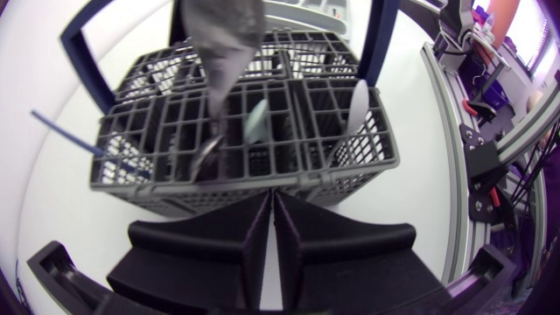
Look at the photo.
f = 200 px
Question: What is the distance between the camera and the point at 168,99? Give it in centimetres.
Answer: Approximately 13.2cm.

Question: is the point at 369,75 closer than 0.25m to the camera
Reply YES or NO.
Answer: YES.

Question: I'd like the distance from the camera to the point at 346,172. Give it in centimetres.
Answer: Approximately 11.5cm.

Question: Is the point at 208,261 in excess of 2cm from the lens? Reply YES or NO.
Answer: YES.

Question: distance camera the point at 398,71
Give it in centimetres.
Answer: Approximately 32.7cm.

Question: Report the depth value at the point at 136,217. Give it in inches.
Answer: Approximately 7.8in.

